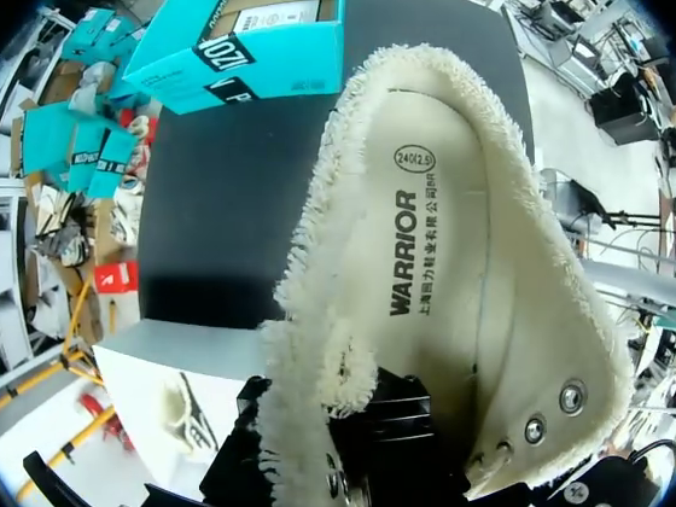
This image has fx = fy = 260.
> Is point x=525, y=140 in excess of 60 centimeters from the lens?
no
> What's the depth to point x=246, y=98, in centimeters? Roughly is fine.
32 centimeters
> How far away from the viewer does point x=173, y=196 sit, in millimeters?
342 millimeters
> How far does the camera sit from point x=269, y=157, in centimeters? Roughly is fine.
34 centimeters
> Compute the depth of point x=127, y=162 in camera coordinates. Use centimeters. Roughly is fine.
93 centimeters
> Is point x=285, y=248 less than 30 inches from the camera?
yes
